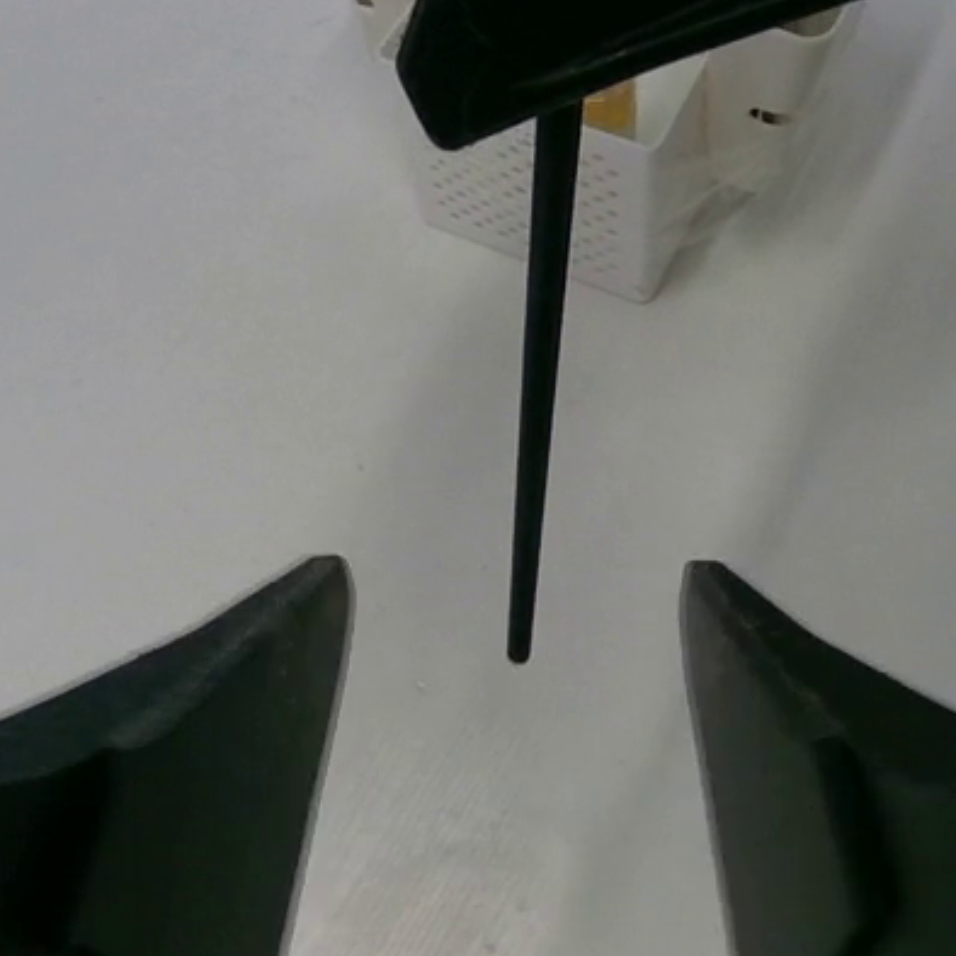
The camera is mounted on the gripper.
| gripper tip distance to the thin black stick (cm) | 6.5 |
